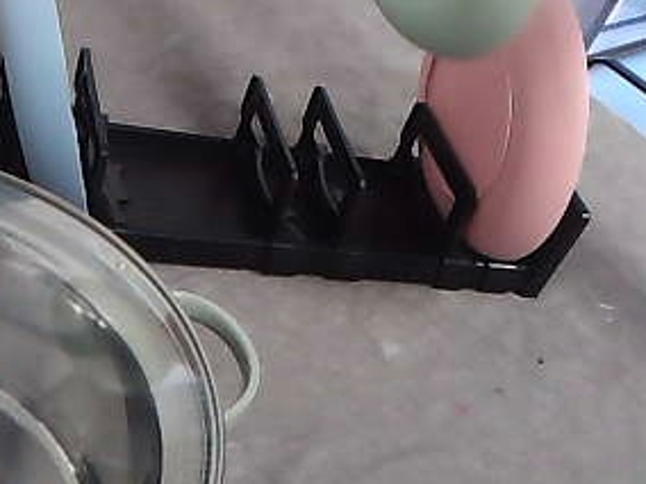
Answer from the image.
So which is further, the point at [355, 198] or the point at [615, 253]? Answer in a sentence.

Of the point at [355, 198] and the point at [615, 253], the one sitting further away is the point at [615, 253].

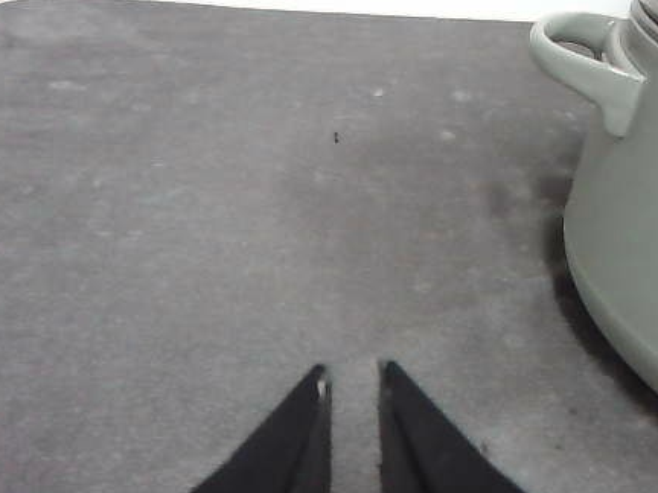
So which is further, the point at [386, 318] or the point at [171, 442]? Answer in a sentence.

Of the point at [386, 318] and the point at [171, 442], the one sitting further away is the point at [386, 318].

